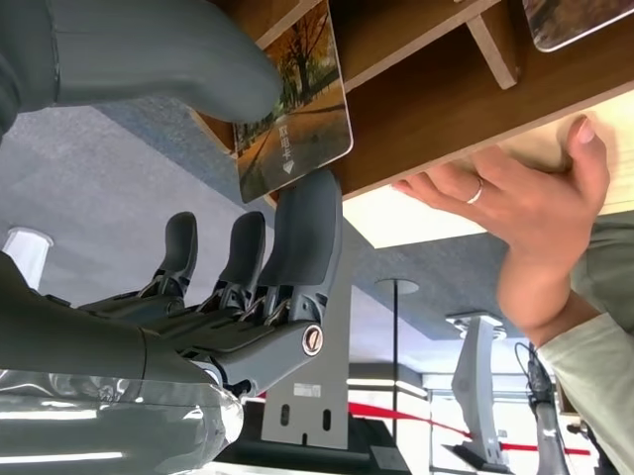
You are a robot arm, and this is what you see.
estimated depth of the glossy card seen at x=291, y=110 = 6 inches
more distant of the surface at x=302, y=142 / the surface at x=630, y=395 = The surface at x=630, y=395
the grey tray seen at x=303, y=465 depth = Not visible
